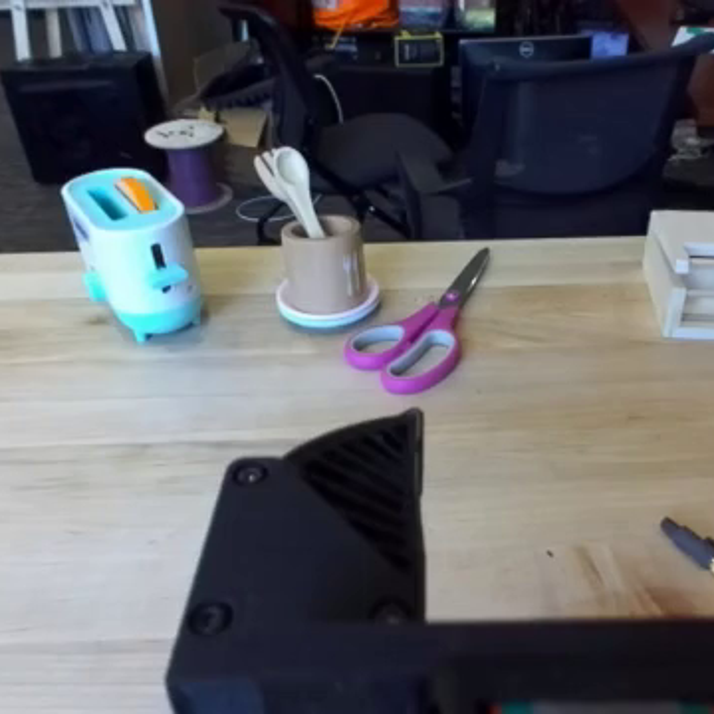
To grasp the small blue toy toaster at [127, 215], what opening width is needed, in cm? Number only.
7
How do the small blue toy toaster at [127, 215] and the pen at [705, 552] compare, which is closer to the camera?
pen
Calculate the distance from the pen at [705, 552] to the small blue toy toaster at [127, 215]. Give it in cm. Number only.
41
